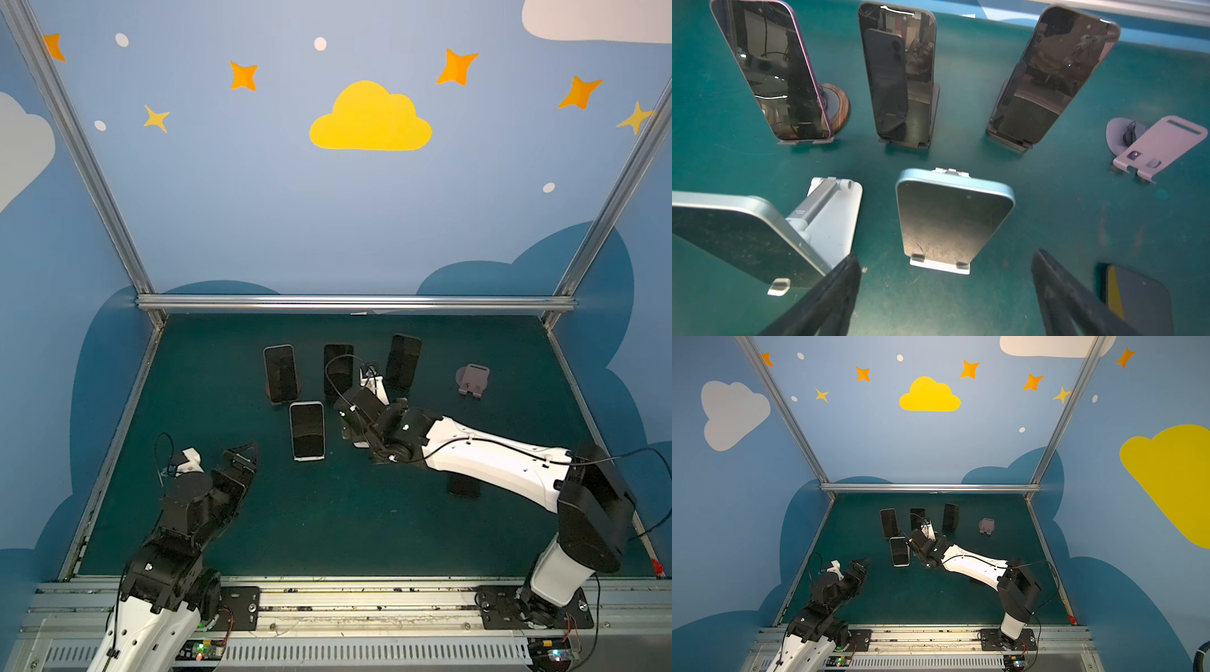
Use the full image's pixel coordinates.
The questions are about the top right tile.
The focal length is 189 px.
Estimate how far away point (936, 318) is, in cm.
20.8
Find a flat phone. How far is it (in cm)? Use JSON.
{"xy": [1141, 296], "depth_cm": 22.7}
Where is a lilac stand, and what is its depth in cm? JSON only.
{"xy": [1160, 145], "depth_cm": 25.6}
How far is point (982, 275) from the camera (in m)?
0.226
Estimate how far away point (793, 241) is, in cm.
12.6
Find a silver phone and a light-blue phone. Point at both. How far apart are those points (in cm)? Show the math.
Silver phone: pixel (739, 241), depth: about 12.2 cm
Light-blue phone: pixel (951, 215), depth: about 12.8 cm
Difference in the image plane: about 13.8 cm
Depth difference = 12.8 - 12.2 = 0.6 cm
Distance = sqrt(difference in the image plane^2 + depth difference^2) = sqrt(13.8^2 + 0.6^2) = 13.8 cm
